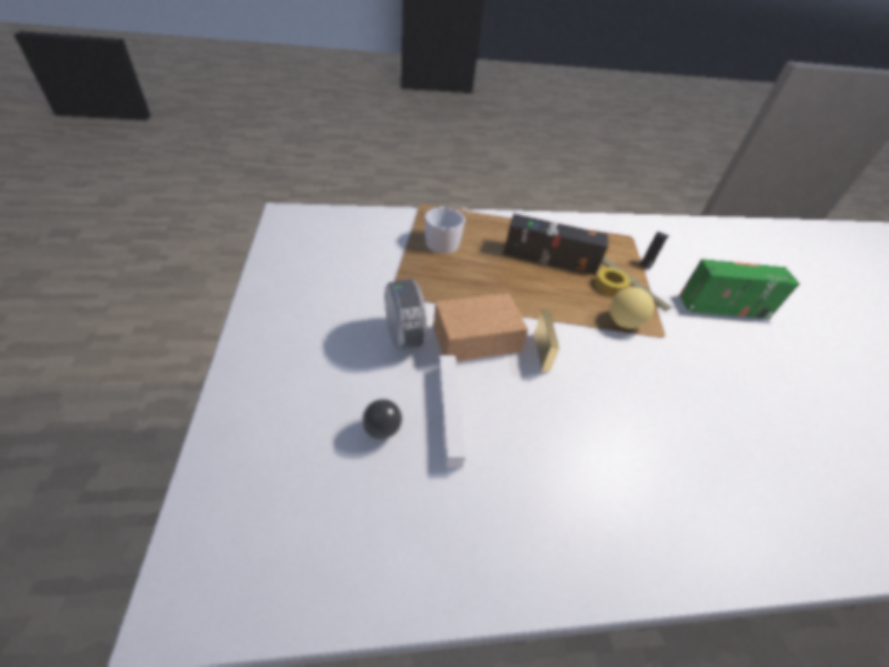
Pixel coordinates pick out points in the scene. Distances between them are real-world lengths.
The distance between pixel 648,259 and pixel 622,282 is 8.4 cm.
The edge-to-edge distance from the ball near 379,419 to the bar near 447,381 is 4.5 cm.
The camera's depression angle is 45°.
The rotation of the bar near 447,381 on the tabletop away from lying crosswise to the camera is 86°.
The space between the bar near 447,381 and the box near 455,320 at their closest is 0.7 cm.
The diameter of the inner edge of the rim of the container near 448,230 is 5.8 cm.
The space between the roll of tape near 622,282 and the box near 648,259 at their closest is 6.9 cm.
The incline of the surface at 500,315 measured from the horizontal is 0°.
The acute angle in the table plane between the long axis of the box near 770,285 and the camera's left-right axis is 2°.
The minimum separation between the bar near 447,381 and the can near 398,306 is 2.6 cm.
